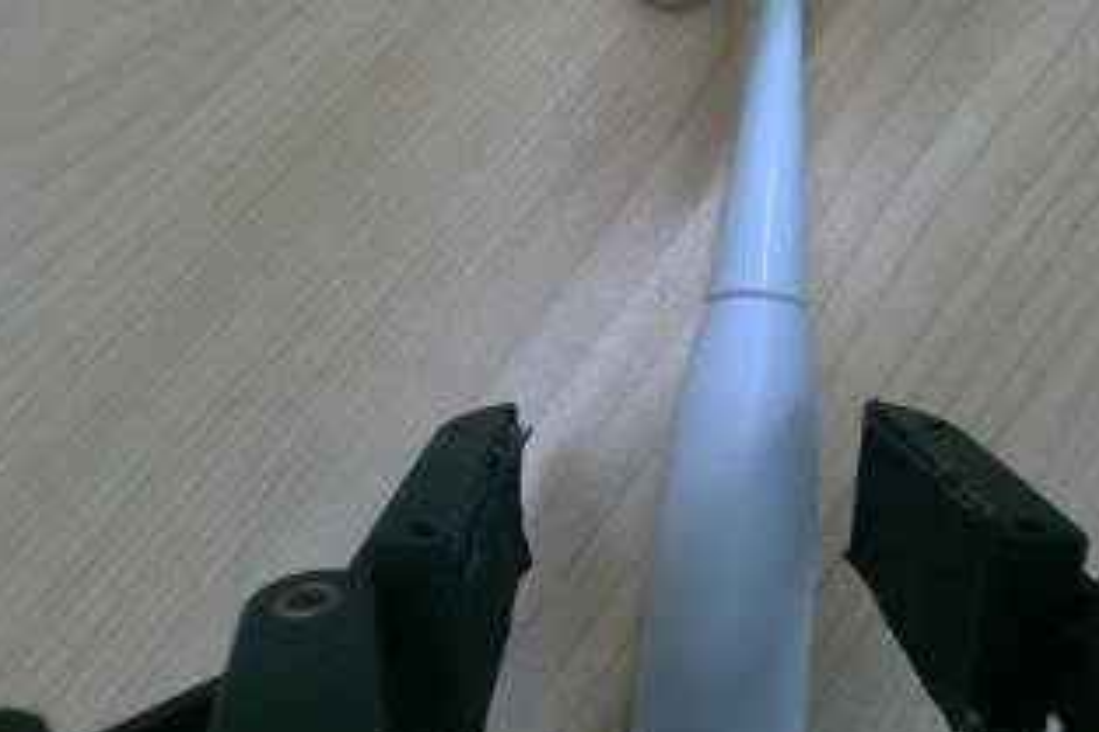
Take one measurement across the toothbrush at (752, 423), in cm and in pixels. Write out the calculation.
Physical span ≈ 2.2 cm
Opposite edges: (676, 417), (816, 429)
Apparent span = √((816 - 676)² + (429 - 417)²) = 141 px
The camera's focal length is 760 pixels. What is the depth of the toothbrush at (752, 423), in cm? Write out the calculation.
Distance from the camera = focal length · physical span / apparent span = 760 · 2.2 / 141 = 11.9 cm
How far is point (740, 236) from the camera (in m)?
0.12
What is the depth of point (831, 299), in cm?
13.2
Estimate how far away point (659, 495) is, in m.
0.12
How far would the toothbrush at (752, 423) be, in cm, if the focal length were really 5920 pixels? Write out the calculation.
Distance from the camera = focal length · physical span / apparent span = 5920 · 2.2 / 141 = 92.4 cm
